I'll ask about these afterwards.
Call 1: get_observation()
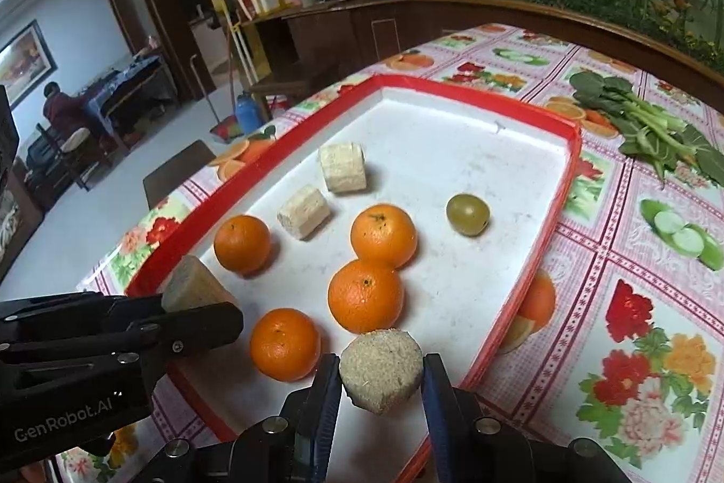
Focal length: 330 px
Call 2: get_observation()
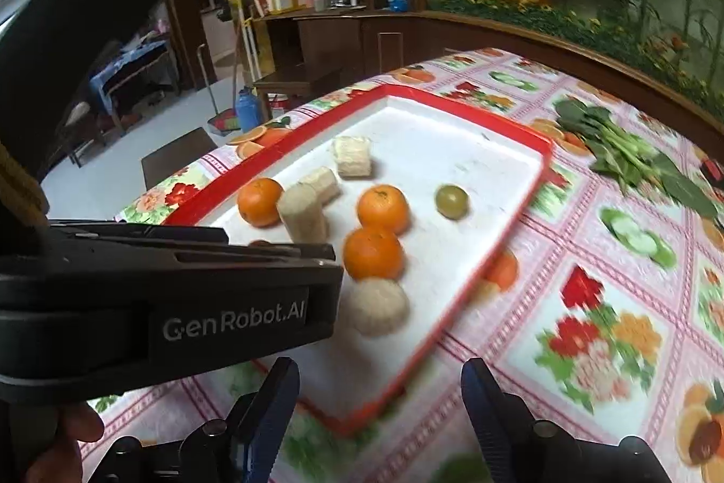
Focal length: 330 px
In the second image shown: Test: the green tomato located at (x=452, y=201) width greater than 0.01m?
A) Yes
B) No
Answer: A
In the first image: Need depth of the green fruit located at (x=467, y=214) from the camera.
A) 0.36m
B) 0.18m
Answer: B
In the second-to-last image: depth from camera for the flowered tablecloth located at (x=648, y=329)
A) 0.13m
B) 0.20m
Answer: A
